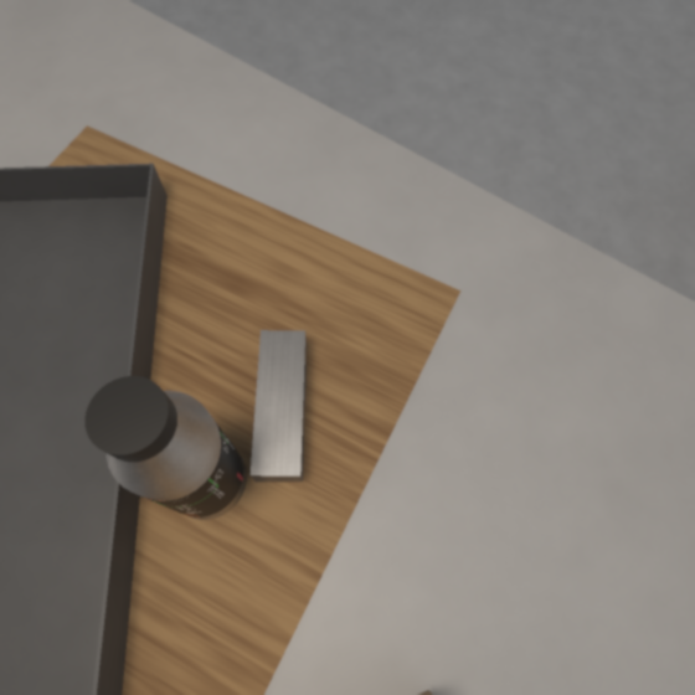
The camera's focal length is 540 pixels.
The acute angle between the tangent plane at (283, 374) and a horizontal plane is 0 deg.
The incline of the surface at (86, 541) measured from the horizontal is 0 deg.
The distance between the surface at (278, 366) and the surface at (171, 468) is 12 centimeters.
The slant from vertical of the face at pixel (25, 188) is 0 deg.
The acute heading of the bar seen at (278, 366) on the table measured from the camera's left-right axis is 90 deg.
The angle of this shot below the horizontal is 66 deg.
